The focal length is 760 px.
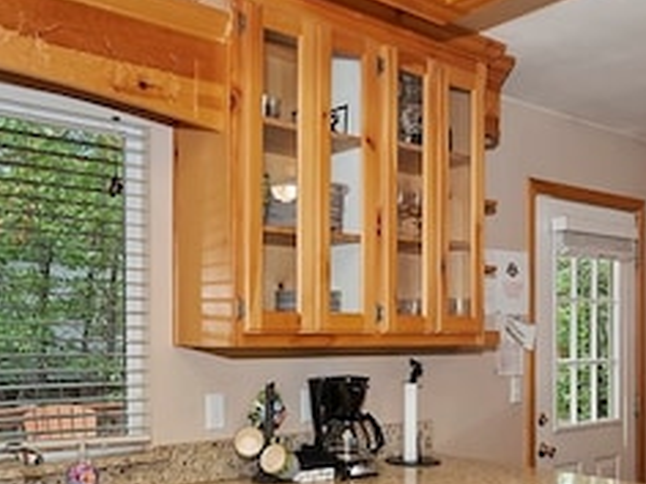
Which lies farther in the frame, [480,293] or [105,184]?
[480,293]

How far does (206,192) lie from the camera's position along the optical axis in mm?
2197

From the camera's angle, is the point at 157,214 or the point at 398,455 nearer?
the point at 157,214

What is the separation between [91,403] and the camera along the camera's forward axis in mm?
2108

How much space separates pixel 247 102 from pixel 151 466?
3.50 ft

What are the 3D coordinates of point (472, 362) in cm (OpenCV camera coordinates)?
(59, 50, 306)

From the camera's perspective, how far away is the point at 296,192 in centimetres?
227

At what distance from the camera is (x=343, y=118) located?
2.45m

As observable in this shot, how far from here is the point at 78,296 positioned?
214 cm

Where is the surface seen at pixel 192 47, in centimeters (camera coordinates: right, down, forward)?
(-36, -51, 211)

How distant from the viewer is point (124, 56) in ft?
6.45

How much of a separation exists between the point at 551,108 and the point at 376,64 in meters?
1.32

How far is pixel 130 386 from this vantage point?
7.21ft

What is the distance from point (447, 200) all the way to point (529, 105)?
102cm

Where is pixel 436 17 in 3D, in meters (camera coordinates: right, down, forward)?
(0.33, -0.66, 2.45)

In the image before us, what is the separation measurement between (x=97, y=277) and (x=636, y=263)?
2774mm

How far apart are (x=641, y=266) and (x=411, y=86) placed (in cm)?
193

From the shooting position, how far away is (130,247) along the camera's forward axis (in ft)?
7.42

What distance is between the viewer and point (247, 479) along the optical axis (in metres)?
2.28

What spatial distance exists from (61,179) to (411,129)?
3.71ft

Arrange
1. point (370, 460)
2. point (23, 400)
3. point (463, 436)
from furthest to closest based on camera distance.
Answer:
point (463, 436), point (370, 460), point (23, 400)

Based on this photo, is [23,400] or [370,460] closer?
[23,400]

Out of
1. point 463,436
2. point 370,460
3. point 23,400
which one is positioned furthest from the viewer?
point 463,436
